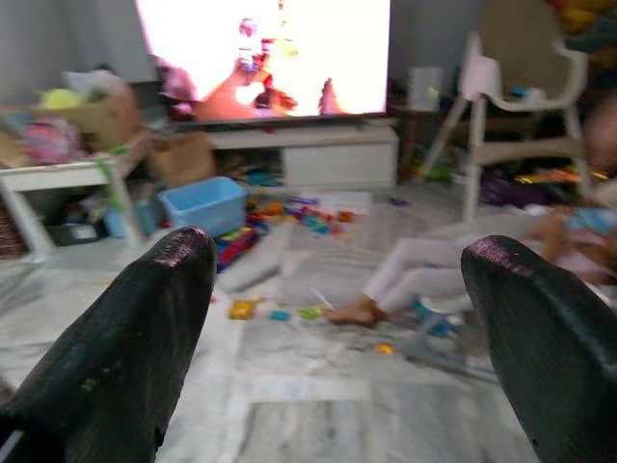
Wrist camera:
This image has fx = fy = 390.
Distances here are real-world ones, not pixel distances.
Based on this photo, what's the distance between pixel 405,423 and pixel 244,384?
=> 421 millimetres
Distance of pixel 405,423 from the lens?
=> 919 millimetres
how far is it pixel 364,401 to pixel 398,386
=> 100 millimetres
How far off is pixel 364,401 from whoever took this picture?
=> 975 millimetres
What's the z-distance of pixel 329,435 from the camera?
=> 910 millimetres
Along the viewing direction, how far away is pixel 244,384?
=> 1041 millimetres
